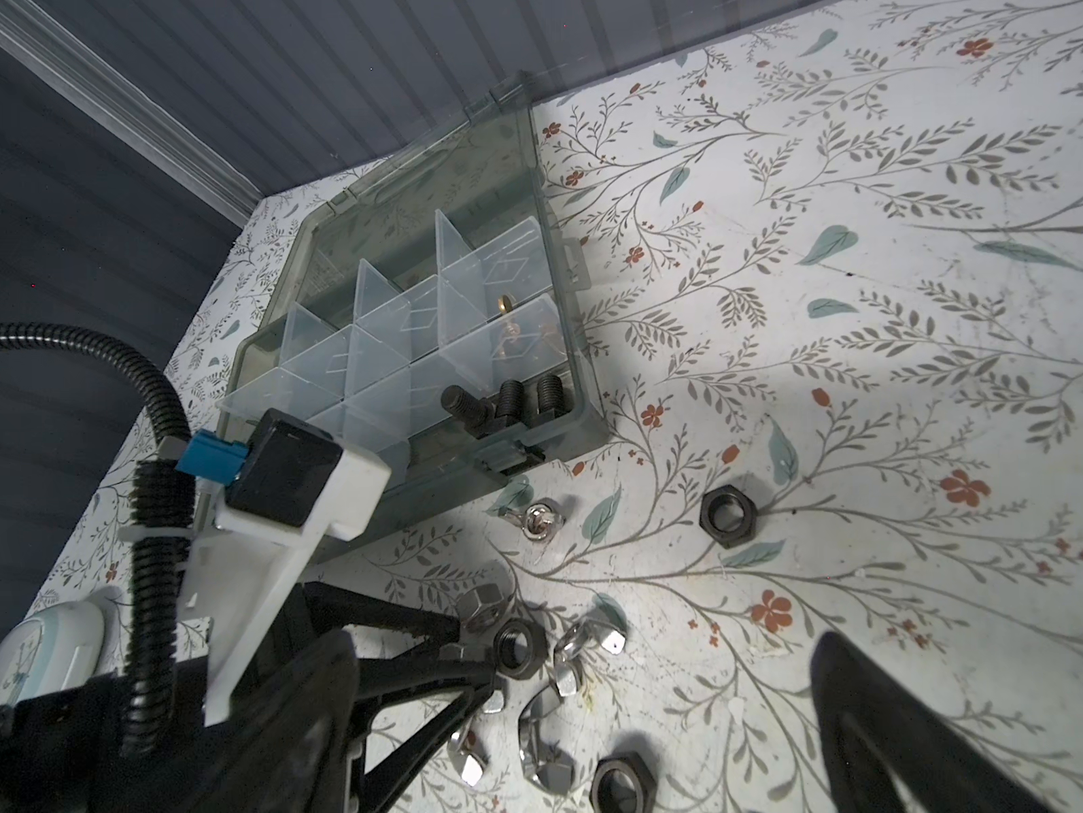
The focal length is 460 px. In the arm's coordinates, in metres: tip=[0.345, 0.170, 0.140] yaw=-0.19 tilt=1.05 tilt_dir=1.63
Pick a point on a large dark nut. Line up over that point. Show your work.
Large dark nut: pixel (727, 511)
Going straight down, the gripper lands at: (710, 675)
Gap right in the image ~ 0.017 m
Gap up in the image ~ 0.063 m
Image right, in the arm's axes = (cos(yaw), sin(yaw)) = (cos(-0.19), sin(-0.19)) = (0.982, -0.189)
Image up, in the arm's axes = (-sin(yaw), cos(yaw)) = (0.189, 0.982)
Move = gap right * image right + gap up * image up = 0.017 * (0.982, -0.189) + 0.063 * (0.189, 0.982) = (0.029, 0.059) m
New position = tip + move = (0.345, 0.170) + (0.029, 0.059) = (0.374, 0.229) m
Distance to move = sqrt(0.029**2 + 0.059**2) = 0.066 m
Lined up to begin with (within 0.02 m)? 0.066 >= 0.02, so no
